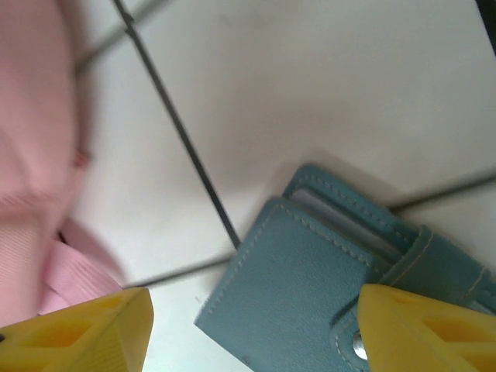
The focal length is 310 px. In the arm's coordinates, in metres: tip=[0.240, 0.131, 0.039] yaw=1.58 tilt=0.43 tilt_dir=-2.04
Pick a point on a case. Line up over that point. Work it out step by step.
Case: pixel (310, 302)
Spot straight below the gripper: (276, 267)
Error right in the picture ≈ 0.013 m
Error up in the picture ≈ -0.012 m
Picture right, in the arm's axes = (cos(yaw), sin(yaw)) = (cos(1.58), sin(1.58)) = (-0.009, 1.000)
Picture up, in the arm's axes = (-sin(yaw), cos(yaw)) = (-1.000, -0.009)
Move = error right × picture right + error up × picture up = 0.013 × (-0.009, 1.000) + (-0.012) × (-1.000, -0.009) = (0.012, 0.013) m
New position = tip + move = (0.240, 0.131) + (0.012, 0.013) = (0.252, 0.144) m
Distance to move = √(0.012² + 0.013²) = 0.018 m
Lined up before moving (within 0.02 m)? 0.018 < 0.02, so yes
